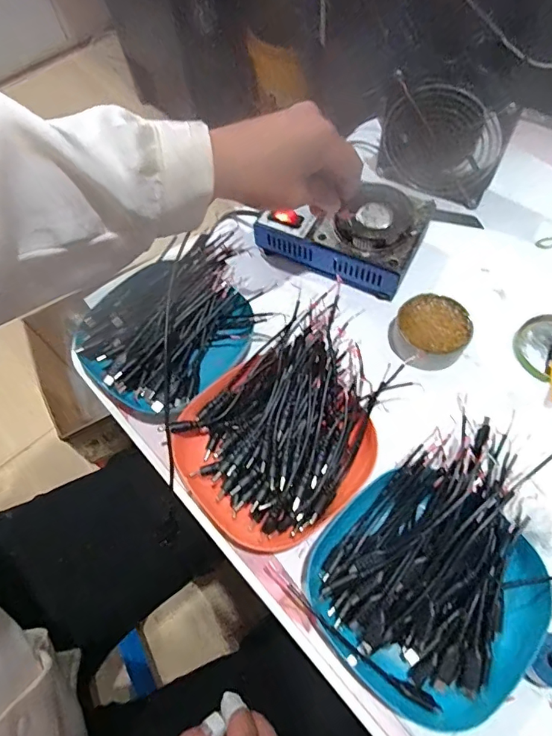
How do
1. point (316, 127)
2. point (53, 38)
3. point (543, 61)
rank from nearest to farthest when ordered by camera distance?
1. point (316, 127)
2. point (543, 61)
3. point (53, 38)

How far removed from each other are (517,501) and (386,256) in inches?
8.92

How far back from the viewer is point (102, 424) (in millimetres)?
714

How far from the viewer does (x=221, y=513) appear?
35.8 centimetres

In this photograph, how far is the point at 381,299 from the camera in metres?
0.449

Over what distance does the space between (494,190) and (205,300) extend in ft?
1.093

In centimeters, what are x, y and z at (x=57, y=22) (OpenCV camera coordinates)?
(-75.4, -119.3, 162.4)

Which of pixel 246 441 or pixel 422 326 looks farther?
pixel 422 326

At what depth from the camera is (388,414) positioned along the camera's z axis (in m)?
0.396

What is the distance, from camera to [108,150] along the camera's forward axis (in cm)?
29.1

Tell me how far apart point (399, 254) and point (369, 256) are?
27 mm

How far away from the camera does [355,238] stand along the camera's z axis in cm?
43.0

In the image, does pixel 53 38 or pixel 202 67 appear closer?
pixel 202 67

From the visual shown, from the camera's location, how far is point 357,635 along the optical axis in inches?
12.14

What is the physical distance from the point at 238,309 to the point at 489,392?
22.7 centimetres

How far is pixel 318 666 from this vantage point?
12.54 inches

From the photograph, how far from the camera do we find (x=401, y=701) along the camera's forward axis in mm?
292

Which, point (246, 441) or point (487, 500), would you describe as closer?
point (487, 500)

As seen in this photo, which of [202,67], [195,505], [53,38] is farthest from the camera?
[53,38]

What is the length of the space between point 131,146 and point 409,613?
1.139 feet

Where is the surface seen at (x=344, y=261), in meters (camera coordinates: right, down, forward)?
(0.064, -0.099, 0.438)

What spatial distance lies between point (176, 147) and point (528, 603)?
0.380m

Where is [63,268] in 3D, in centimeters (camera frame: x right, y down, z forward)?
(-15.0, -7.0, 33.2)
